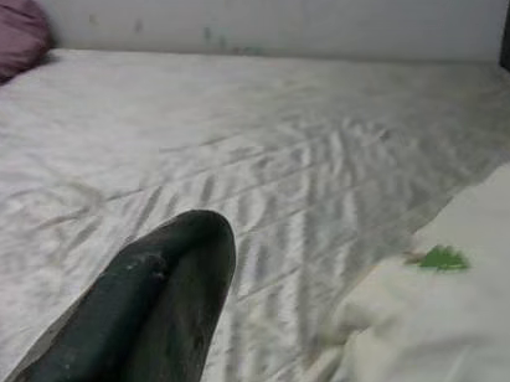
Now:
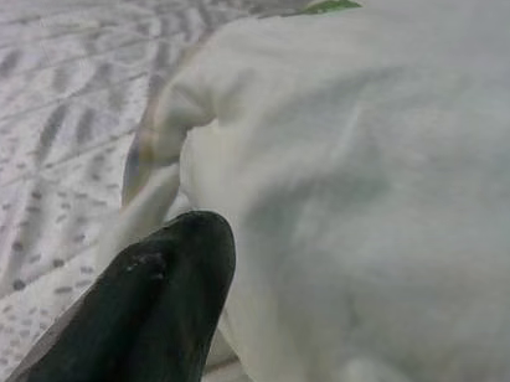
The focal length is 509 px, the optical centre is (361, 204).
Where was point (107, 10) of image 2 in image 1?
[270, 132]
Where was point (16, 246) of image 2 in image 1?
[228, 368]
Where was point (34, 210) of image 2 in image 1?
[236, 338]
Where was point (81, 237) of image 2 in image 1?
[265, 366]
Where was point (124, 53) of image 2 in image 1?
[285, 185]
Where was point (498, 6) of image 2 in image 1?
out of view
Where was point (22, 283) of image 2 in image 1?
out of view
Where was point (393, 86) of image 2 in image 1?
[483, 347]
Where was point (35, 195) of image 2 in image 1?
[235, 325]
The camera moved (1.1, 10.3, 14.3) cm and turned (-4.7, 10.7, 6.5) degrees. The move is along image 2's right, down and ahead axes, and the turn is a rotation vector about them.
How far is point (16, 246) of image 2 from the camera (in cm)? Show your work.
Same point in image 1: (228, 368)
Lens distortion: small
Without the rotation = (228, 368) rotated by (4.7, -10.7, -6.5) degrees = (143, 352)
Parallax in x = 143 - 16 = 127 px
Pixels from centre = 143 - 361 = -218 px
Depth = (focal length · move right - pixels from centre · move ahead) / parallax = (509 · 1.1 - (-218) · 14.3) / 127 = (559.9 - (-3117.4)) / 127 = 3677.3 / 127 = 29.0 cm
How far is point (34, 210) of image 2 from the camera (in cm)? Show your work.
Same point in image 1: (236, 338)
Lens distortion: small
Without the rotation = (236, 338) rotated by (4.7, -10.7, -6.5) degrees = (148, 320)
Parallax in x = 148 - 34 = 114 px
Pixels from centre = 148 - 361 = -213 px
Depth = (focal length · move right - pixels from centre · move ahead) / parallax = (509 · 1.1 - (-213) · 14.3) / 114 = (559.9 - (-3045.9)) / 114 = 3605.8 / 114 = 31.6 cm
